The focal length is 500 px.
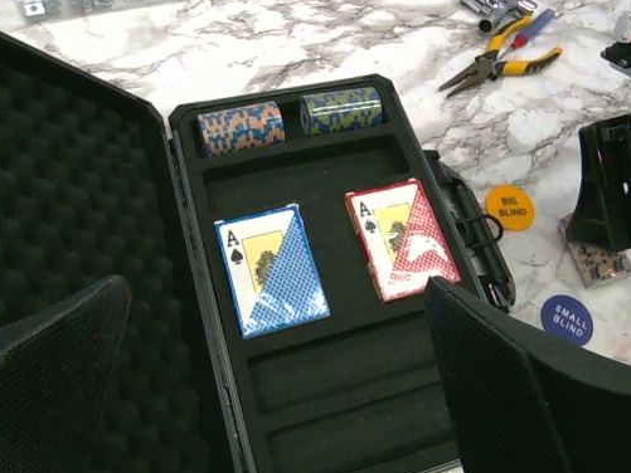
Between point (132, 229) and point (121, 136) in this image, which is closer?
point (132, 229)

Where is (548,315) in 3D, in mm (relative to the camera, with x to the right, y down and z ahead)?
(209, 71, 450)

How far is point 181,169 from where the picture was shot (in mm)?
399

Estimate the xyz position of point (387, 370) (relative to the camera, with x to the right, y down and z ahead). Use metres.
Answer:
(0.054, 0.102, 0.379)

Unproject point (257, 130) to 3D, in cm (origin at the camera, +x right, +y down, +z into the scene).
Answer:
(-4.8, -8.9, 40.8)

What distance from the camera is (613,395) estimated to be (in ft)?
0.21

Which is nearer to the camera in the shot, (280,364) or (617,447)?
(617,447)

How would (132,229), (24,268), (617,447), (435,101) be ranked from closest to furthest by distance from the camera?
(617,447), (24,268), (132,229), (435,101)

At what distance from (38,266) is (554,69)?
569mm

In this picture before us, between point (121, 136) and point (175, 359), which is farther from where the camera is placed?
point (121, 136)

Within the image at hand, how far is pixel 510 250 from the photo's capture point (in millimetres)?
473

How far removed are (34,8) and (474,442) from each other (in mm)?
575

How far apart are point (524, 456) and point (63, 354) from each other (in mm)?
96

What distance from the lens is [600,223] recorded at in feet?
1.35

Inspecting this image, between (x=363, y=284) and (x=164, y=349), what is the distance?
15.2 cm

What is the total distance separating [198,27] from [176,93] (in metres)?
0.09

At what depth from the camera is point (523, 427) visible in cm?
9.0

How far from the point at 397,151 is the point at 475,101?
156mm

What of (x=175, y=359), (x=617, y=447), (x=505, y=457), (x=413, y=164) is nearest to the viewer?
(x=617, y=447)

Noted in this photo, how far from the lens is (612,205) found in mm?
380

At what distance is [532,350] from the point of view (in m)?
0.09

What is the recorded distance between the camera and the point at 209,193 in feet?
1.36

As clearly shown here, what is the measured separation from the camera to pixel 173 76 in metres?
0.50
